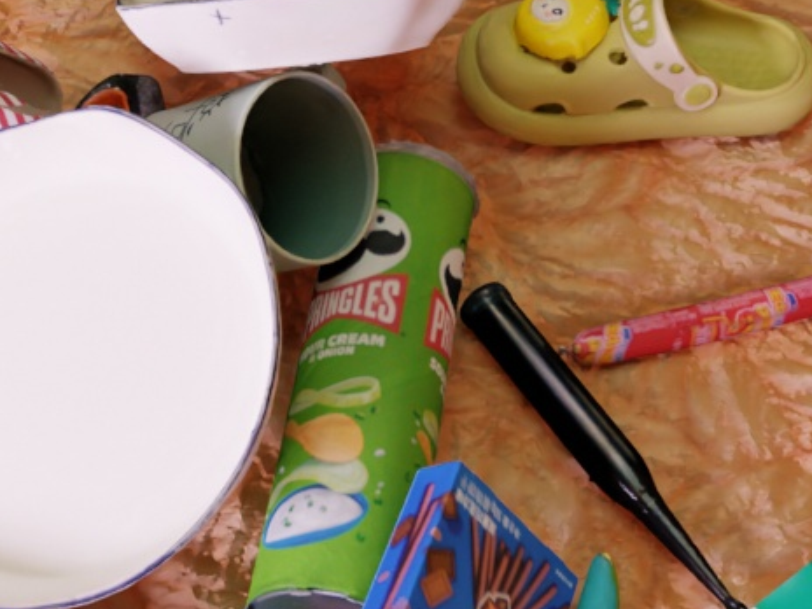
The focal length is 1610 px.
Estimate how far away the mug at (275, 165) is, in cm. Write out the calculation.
Edges: (200, 98), (341, 260)
Real span ~ 9.6 cm
Apparent span = sqrt((341 - 200)**2 + (260 - 98)**2) = 215 px
Distance from the camera = focal length * real span / apparent span = 1610 * 9.6 / 215 = 71.9 cm
